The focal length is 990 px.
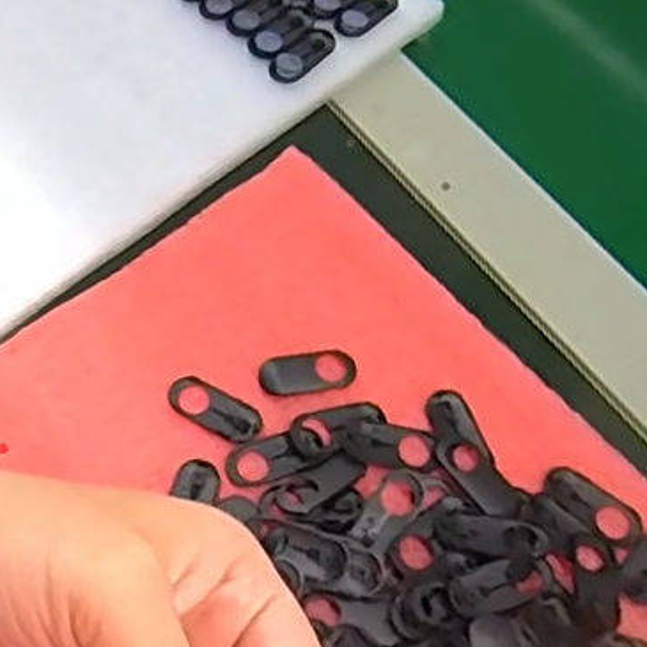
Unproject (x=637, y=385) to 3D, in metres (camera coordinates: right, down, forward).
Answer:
(0.107, 0.021, 0.360)

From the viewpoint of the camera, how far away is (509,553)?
0.991ft

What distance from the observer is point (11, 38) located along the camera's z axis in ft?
1.27

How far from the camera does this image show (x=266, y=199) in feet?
1.20

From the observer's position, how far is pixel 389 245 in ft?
1.18

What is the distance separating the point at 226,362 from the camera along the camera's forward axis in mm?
330

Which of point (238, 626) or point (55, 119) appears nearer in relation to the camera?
point (238, 626)

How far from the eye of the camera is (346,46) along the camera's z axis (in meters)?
0.40

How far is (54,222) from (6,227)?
0.02 meters

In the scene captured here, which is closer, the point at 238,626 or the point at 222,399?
the point at 238,626

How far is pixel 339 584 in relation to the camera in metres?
0.29

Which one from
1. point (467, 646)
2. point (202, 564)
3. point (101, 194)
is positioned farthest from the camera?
point (101, 194)

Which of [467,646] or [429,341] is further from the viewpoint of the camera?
[429,341]

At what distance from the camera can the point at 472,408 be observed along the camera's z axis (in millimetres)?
332

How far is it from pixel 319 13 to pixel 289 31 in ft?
0.05

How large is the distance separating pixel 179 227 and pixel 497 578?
0.525 feet

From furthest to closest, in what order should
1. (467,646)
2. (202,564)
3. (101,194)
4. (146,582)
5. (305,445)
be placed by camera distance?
(101,194)
(305,445)
(467,646)
(202,564)
(146,582)

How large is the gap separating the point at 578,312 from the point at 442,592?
12.5 centimetres

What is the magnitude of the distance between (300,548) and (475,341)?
0.10 metres

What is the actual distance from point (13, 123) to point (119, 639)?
235 mm

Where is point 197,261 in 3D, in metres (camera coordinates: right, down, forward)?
(-0.045, -0.022, 0.350)

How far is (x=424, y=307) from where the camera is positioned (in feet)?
1.15

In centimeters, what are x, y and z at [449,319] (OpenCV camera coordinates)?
(4.2, -0.1, 34.7)
